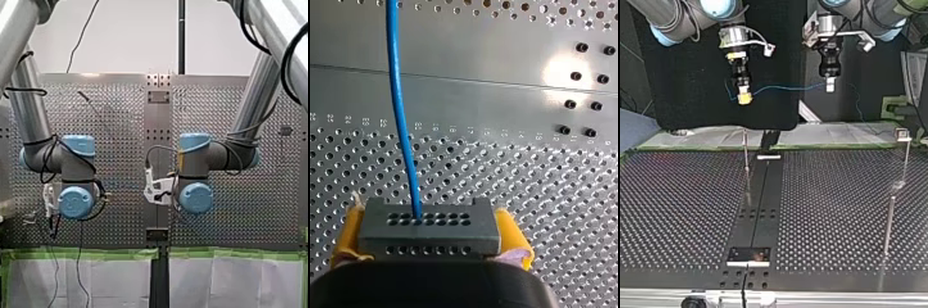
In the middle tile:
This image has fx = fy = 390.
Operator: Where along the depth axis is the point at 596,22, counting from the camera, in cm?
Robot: 42.9
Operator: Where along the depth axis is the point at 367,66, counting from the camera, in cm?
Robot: 41.4
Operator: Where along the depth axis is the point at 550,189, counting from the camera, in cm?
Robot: 47.8
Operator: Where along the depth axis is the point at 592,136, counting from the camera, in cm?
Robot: 45.9
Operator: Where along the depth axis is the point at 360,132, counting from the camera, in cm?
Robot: 43.3
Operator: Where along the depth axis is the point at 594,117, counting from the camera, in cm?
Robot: 45.8
